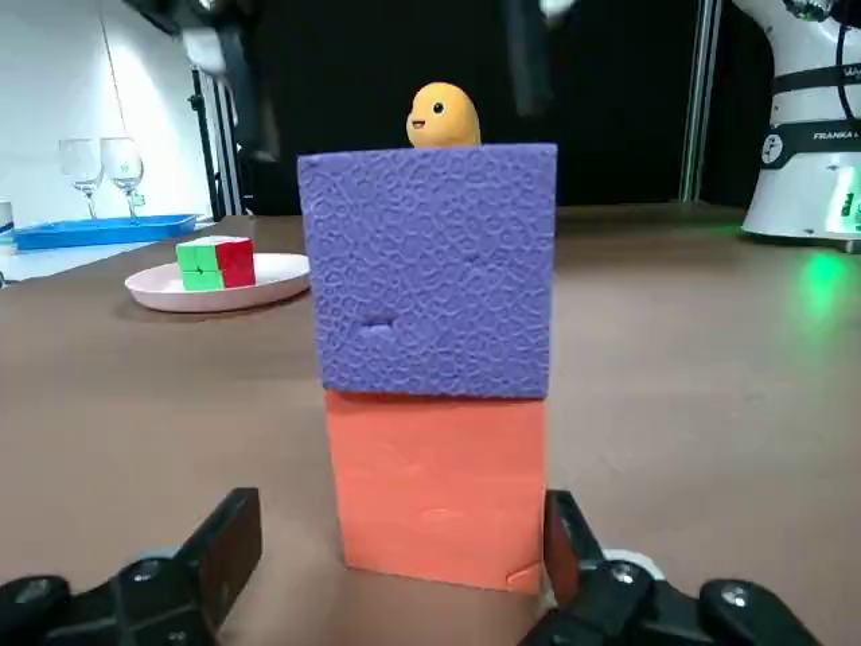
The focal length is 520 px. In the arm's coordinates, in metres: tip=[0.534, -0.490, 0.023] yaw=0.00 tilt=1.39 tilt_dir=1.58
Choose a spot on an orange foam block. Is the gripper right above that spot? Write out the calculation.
Orange foam block: pixel (439, 493)
Spot straight below the gripper: (405, 499)
Gap right in the picture ≈ 0.011 m
Gap up in the picture ≈ -0.006 m
Picture right, in the arm's axes = (cos(yaw), sin(yaw)) = (cos(0.00), sin(0.00)) = (1.000, 0.000)
Picture up, in the arm's axes = (-sin(yaw), cos(yaw)) = (0.000, 1.000)
Move = gap right · picture right + gap up · picture up = 0.011 · (1.000, 0.000) + (-0.006) · (0.000, 1.000) = (0.011, -0.006) m
New position = tip + move = (0.534, -0.490) + (0.011, -0.006) = (0.545, -0.496) m
Distance to move = √(0.011² + (-0.006)²) = 0.013 m
Lined up (within 0.02 m)? 0.013 < 0.02, so yes
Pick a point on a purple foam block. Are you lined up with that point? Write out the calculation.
Purple foam block: pixel (427, 269)
Spot straight below the gripper: (405, 499)
Gap right in the picture ≈ 0.011 m
Gap up in the picture ≈ -0.009 m, after correcting for the viewing angle (in raw pixels, the point is above the landing spot)
Picture right, in the arm's axes = (cos(yaw), sin(yaw)) = (cos(0.00), sin(0.00)) = (1.000, 0.000)
Picture up, in the arm's axes = (-sin(yaw), cos(yaw)) = (0.000, 1.000)
Move = gap right · picture right + gap up · picture up = 0.011 · (1.000, 0.000) + (-0.009) · (0.000, 1.000) = (0.011, -0.009) m
New position = tip + move = (0.534, -0.490) + (0.011, -0.009) = (0.545, -0.499) m
Distance to move = √(0.011² + (-0.009)²) = 0.014 m
Lined up (within 0.02 m)? 0.014 < 0.02, so yes
